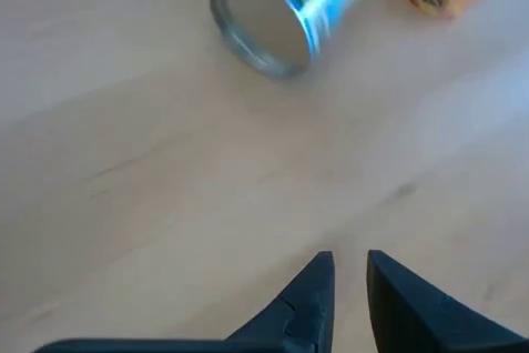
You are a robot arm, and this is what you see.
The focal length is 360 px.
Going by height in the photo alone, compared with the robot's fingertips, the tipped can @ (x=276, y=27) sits higher.
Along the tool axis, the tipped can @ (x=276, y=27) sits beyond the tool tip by 12.2 cm.
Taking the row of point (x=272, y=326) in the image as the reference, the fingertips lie above it.
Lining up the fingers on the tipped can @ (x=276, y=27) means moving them 3.0 cm left and 7.9 cm up.
